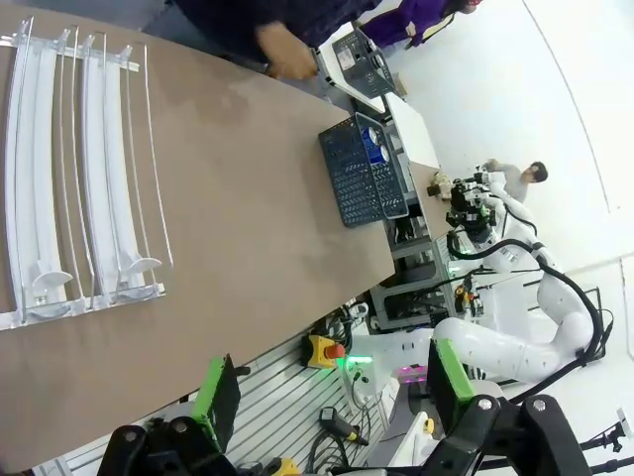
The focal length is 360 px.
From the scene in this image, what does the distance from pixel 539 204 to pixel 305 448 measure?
144.23 inches

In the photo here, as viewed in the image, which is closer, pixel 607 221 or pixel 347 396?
pixel 347 396

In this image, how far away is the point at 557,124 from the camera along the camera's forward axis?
3.15 m

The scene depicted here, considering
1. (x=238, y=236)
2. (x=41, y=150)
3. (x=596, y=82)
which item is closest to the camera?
(x=41, y=150)

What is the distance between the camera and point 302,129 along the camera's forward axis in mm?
904

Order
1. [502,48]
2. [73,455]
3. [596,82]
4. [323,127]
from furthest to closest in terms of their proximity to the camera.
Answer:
[502,48], [596,82], [323,127], [73,455]

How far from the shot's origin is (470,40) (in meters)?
3.45

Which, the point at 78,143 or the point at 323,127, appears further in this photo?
the point at 323,127

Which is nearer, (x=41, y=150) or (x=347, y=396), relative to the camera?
(x=41, y=150)

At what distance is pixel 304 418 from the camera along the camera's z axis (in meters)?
0.85

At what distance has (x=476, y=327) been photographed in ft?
2.84

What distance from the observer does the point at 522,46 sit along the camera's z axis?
3173 millimetres

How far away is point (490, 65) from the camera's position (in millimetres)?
3407

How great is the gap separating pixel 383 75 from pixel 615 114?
10.735 ft

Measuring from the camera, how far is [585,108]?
294.5 centimetres

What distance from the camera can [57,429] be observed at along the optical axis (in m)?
0.28

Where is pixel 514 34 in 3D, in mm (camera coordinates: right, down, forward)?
(2212, -2571, 3183)

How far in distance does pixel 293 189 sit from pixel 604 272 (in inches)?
152.89

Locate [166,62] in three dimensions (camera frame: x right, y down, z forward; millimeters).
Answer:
(-282, -346, 536)

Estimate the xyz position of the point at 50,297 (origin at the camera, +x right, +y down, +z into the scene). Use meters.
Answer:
(-0.307, 0.047, 0.317)

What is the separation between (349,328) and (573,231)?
3414mm

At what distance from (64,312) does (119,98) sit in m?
0.32

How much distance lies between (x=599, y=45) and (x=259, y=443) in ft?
15.58
